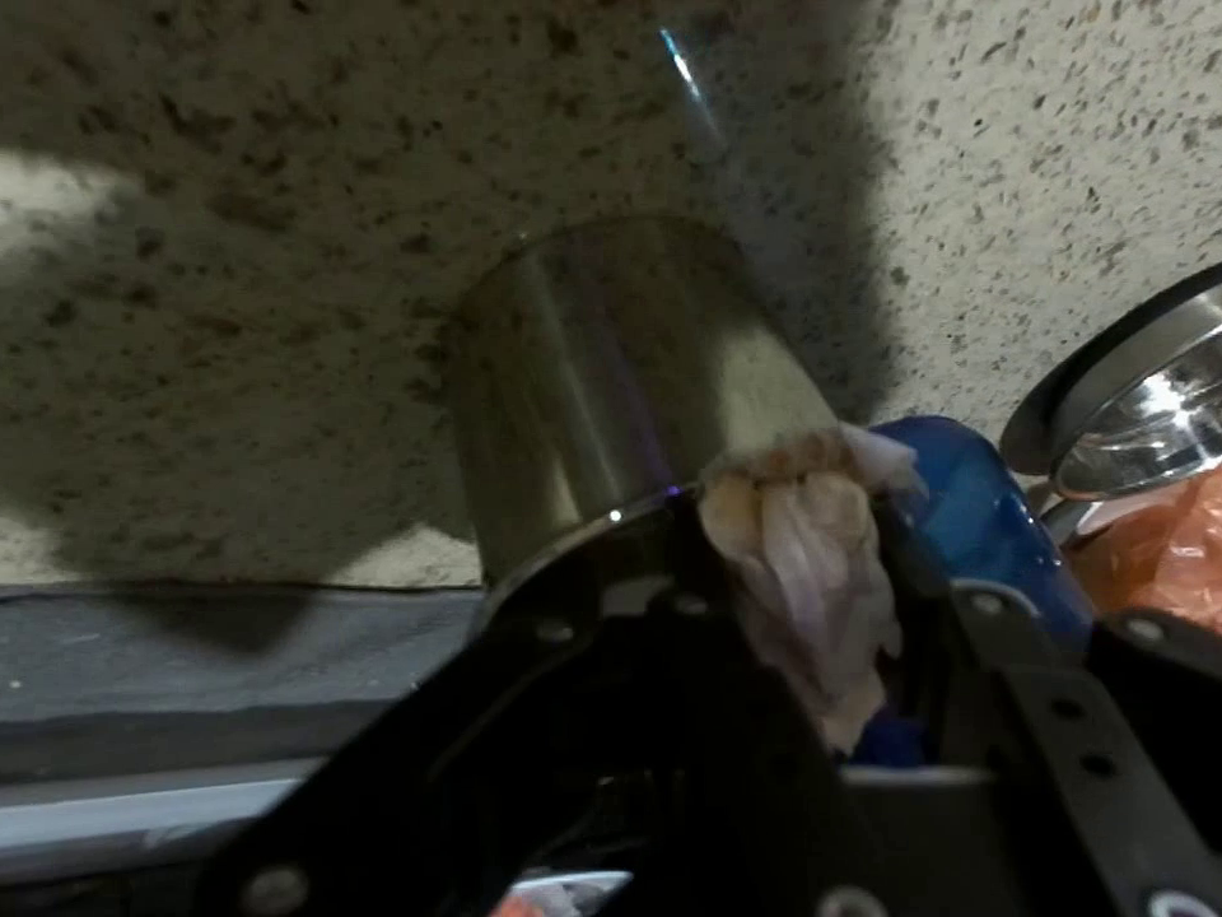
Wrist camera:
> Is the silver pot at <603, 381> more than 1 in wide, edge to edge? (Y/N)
Y
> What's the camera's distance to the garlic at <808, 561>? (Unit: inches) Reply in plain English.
Its depth is about 5.8 in.
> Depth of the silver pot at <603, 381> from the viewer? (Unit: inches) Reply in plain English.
The camera is 7.2 in from the silver pot at <603, 381>.
